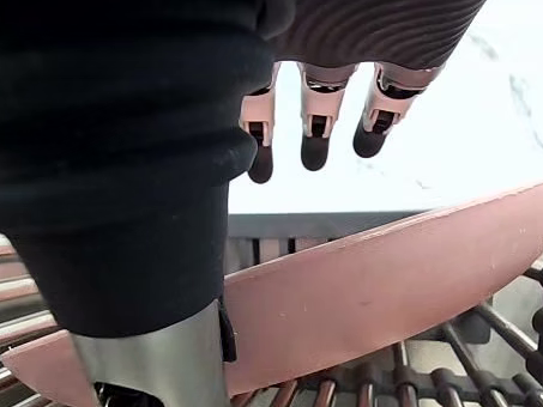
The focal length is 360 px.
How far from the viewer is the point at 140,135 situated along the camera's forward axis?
1.88 inches

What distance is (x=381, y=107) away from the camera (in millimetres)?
130

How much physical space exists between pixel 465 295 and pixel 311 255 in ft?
0.217

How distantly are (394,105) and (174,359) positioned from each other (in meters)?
0.107

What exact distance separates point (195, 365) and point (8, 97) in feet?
0.162

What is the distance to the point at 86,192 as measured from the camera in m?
0.047

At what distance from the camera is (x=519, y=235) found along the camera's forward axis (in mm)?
124

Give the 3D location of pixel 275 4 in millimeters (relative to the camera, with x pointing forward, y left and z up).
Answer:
(57, -1, 29)

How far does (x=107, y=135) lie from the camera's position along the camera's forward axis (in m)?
0.046

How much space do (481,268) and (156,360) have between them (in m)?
0.120

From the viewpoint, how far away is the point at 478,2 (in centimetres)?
7.8

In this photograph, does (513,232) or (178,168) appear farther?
(513,232)

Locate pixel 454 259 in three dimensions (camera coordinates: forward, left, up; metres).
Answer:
(0.123, -0.064, -0.019)

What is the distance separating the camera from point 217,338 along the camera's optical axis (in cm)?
6.9

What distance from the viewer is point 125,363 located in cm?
5.9

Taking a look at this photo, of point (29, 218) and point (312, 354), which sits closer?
point (29, 218)

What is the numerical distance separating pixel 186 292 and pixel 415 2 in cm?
6.7

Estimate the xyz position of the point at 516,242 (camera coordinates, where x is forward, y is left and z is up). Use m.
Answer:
(0.126, -0.087, -0.014)

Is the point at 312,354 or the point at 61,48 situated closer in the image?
the point at 61,48

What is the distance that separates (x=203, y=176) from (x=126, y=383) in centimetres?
3.9

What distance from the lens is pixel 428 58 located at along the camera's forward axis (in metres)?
0.092
